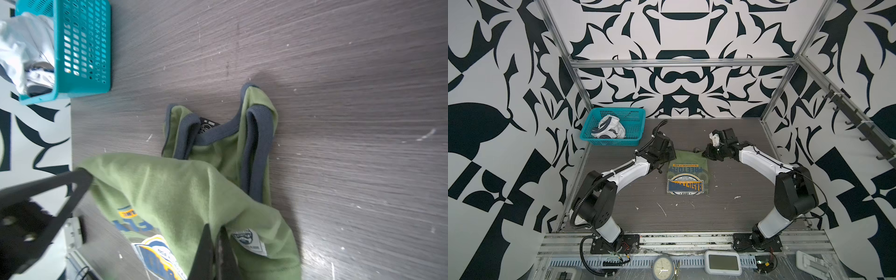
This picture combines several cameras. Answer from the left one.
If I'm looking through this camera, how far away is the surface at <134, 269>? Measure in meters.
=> ~0.350 meters
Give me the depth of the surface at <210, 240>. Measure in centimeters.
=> ~7.8 centimeters
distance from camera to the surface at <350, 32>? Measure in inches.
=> ~5.6 inches
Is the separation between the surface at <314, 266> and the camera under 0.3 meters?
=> yes
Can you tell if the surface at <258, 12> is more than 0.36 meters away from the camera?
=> no
